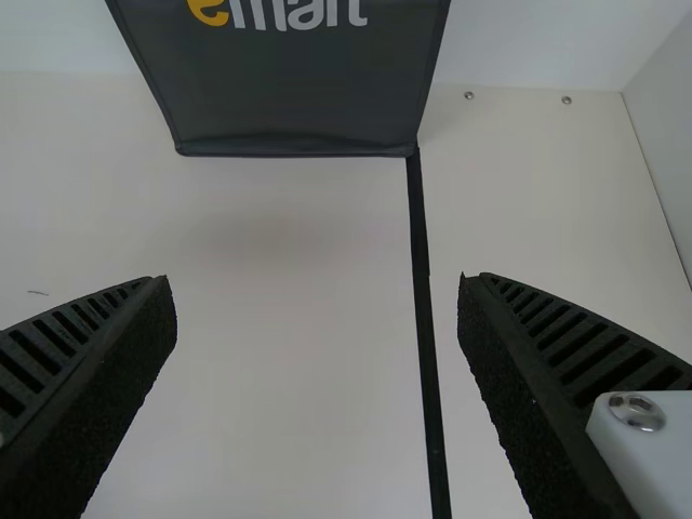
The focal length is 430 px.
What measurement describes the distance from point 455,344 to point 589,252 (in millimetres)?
204

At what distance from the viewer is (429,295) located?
0.46m

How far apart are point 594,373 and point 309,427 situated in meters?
0.36

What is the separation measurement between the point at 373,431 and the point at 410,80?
348mm

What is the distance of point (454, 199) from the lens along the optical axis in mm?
515

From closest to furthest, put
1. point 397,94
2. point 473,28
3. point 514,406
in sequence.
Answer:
point 514,406
point 397,94
point 473,28

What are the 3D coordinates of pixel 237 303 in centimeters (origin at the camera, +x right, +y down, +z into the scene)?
(-11.5, 4.6, 44.7)

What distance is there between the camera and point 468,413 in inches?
16.22

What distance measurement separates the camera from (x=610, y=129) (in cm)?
57.6

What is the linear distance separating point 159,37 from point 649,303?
0.57m

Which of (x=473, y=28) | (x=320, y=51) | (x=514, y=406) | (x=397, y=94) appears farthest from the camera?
(x=473, y=28)

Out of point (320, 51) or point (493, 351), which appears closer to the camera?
point (493, 351)

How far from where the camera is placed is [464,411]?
41.2cm

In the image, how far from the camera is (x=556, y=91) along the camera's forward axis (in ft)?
1.97

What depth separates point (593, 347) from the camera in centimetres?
8.0

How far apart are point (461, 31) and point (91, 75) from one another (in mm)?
494

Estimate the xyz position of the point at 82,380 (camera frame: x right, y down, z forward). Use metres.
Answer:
(-0.047, 0.021, 0.074)

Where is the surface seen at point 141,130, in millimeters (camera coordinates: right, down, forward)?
(-262, -164, 538)

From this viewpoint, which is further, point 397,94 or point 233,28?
point 397,94

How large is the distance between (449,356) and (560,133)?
0.35 meters

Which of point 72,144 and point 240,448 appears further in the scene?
point 72,144

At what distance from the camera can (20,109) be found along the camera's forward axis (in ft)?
1.78

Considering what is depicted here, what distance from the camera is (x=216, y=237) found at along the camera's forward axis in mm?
479
